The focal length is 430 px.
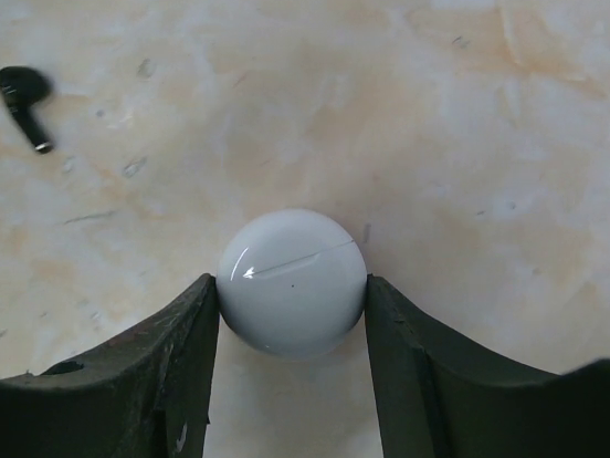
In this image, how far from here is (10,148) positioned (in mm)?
164

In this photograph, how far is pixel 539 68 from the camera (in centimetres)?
16.5

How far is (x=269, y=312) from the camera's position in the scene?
131 mm

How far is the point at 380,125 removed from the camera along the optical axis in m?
0.16

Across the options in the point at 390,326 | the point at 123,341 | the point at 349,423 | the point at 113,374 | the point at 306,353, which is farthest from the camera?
the point at 349,423

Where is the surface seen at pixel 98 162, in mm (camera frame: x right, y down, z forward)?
(-78, -25, 164)

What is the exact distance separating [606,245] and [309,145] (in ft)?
0.39

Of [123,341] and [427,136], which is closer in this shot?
[123,341]

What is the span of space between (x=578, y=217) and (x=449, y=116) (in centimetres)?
6.2

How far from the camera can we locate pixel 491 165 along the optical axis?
0.16 meters

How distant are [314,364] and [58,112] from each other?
0.14 meters

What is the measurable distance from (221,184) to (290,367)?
2.86 inches

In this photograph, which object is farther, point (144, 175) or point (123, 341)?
point (144, 175)

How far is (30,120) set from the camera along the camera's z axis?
6.36 inches

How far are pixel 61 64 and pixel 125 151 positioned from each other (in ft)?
0.14

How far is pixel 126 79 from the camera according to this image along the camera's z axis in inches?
6.52

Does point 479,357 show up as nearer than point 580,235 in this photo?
Yes

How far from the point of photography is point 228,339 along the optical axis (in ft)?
0.53

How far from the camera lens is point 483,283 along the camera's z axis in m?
0.16

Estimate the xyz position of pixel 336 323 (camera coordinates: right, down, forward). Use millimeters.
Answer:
(10, 29, 134)

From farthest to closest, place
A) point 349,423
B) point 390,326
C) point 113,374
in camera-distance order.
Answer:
point 349,423, point 390,326, point 113,374

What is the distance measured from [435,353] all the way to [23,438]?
0.219ft

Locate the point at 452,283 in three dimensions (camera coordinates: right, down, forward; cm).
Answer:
(5.5, 2.0, 16.1)
